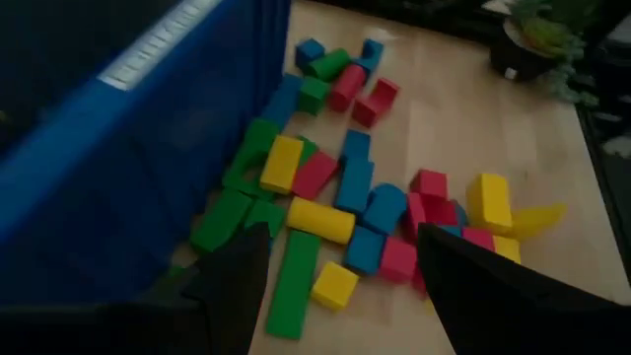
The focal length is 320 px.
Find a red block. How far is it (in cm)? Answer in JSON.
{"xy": [349, 83], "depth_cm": 39.7}
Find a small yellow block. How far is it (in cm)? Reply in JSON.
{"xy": [331, 291], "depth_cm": 26.4}
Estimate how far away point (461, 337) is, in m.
0.081
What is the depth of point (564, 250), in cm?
34.5
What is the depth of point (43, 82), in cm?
31.5
